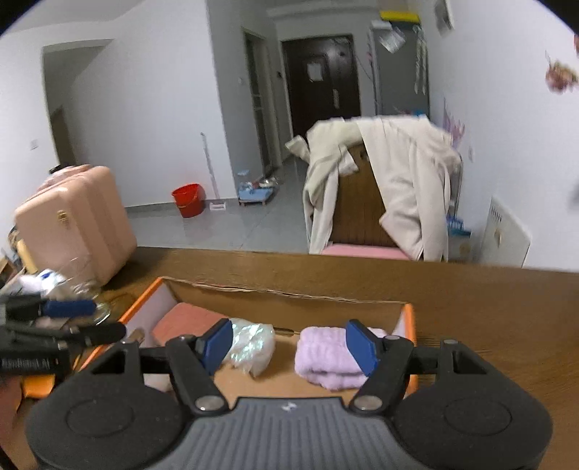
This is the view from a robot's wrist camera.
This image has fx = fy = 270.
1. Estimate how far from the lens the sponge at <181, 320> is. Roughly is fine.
331 millimeters.
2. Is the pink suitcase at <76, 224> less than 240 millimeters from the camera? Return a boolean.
False
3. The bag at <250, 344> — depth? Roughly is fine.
267 millimeters.
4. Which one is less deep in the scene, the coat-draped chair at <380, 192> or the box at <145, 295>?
The box.
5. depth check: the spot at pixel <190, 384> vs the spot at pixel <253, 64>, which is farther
The spot at pixel <253, 64>.
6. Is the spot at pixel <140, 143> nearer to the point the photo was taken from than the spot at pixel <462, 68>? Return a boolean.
False
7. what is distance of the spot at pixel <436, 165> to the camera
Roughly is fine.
730 millimeters.
